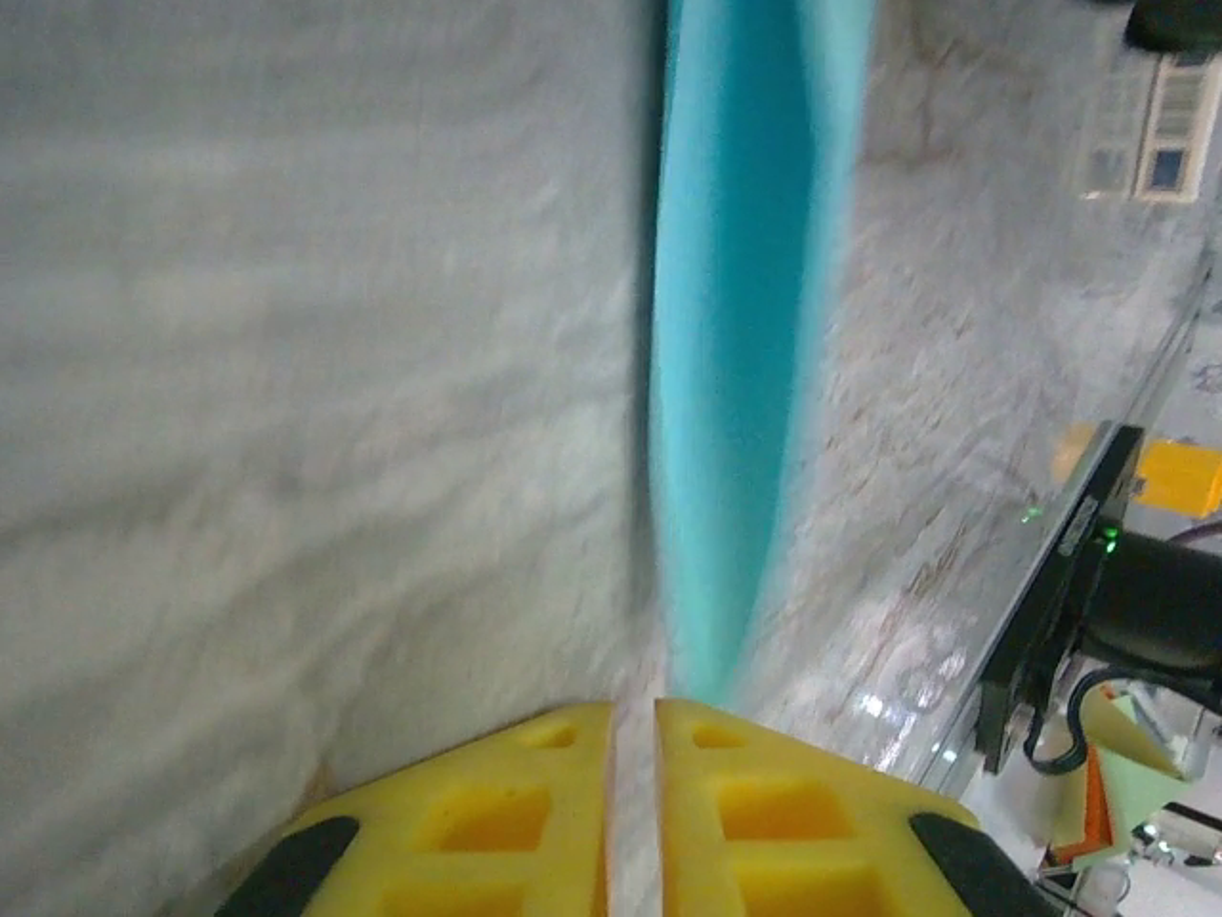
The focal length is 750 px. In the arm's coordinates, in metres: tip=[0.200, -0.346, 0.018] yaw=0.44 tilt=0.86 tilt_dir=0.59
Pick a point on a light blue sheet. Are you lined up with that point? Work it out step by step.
Light blue sheet: pixel (766, 75)
Going straight down, the gripper lands at: (594, 720)
Offset right in the image ≈ 0.023 m
Offset up in the image ≈ 0.077 m
Image right, in the arm's axes = (cos(yaw), sin(yaw)) = (cos(0.44), sin(0.44)) = (0.905, 0.426)
Image up, in the arm's axes = (-sin(yaw), cos(yaw)) = (-0.426, 0.905)
Move = offset right * image right + offset up * image up = 0.023 * (0.905, 0.426) + 0.077 * (-0.426, 0.905) = (-0.012, 0.079) m
Target = tip + move = (0.200, -0.346) + (-0.012, 0.079) = (0.188, -0.267) m
Distance to move = sqrt((-0.012)^2 + 0.079^2) = 0.080 m
Lined up (within 0.02 m)? 0.080 >= 0.02, so no
